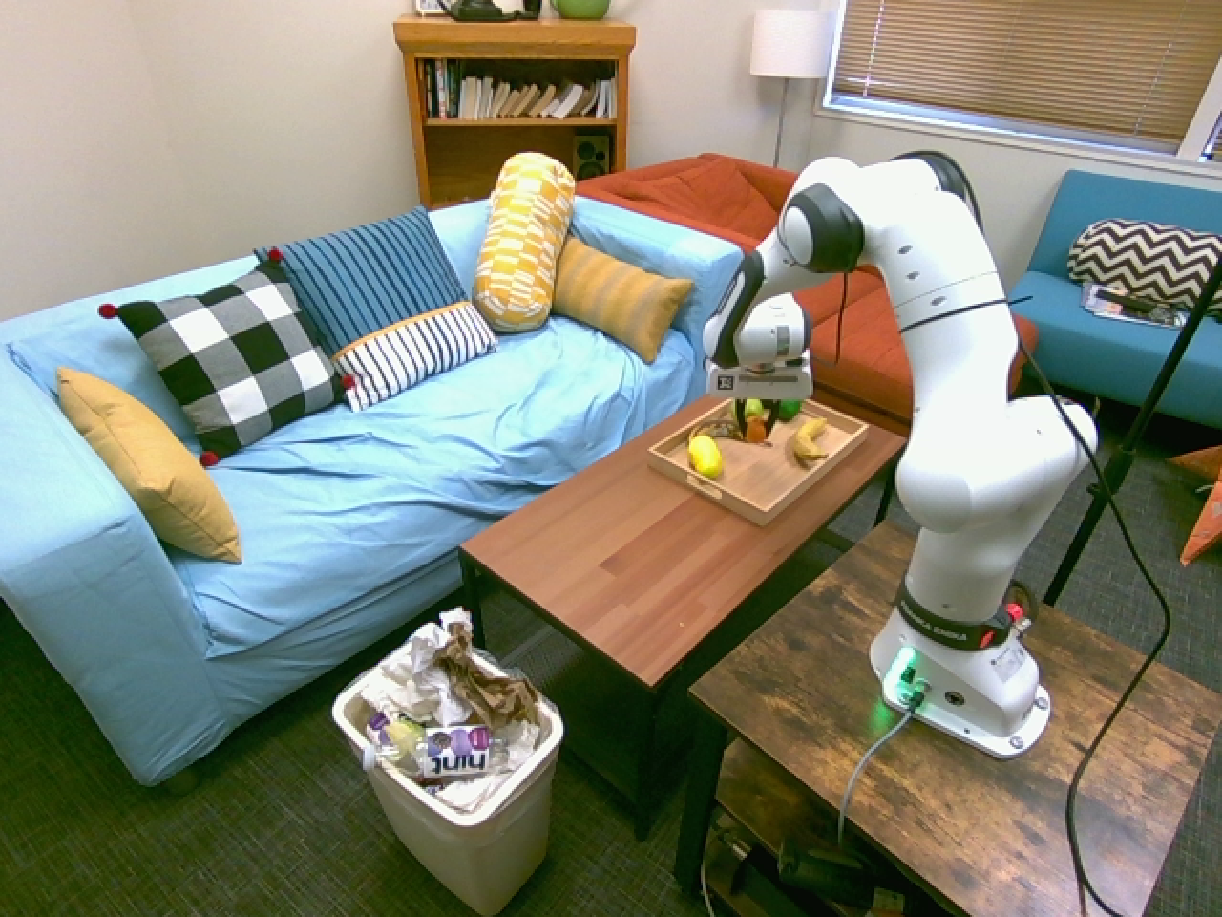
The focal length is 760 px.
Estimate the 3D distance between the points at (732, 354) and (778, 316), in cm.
10.4
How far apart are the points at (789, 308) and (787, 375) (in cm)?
18.4
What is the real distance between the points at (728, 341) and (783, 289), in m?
0.146
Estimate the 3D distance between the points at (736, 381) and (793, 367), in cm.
11.0
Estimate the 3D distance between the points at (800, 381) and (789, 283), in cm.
35.4
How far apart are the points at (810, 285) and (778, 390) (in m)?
0.360
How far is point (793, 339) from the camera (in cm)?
125.4
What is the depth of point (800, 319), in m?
1.254
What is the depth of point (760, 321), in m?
1.248
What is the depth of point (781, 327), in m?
1.251
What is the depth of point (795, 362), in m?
1.382
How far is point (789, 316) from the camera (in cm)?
125.5
